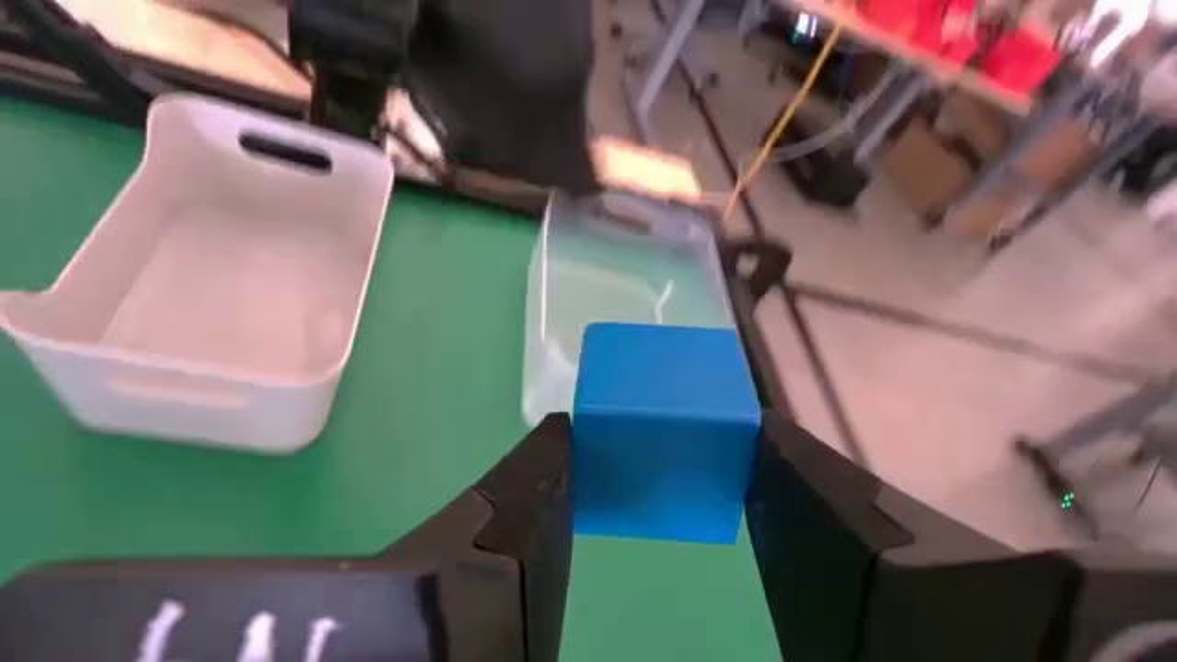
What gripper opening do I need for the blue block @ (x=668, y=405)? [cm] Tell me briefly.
The true width of the blue block @ (x=668, y=405) is 2.9cm.
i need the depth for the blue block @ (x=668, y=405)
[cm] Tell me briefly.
The distance from the camera to the blue block @ (x=668, y=405) is 8.9cm.
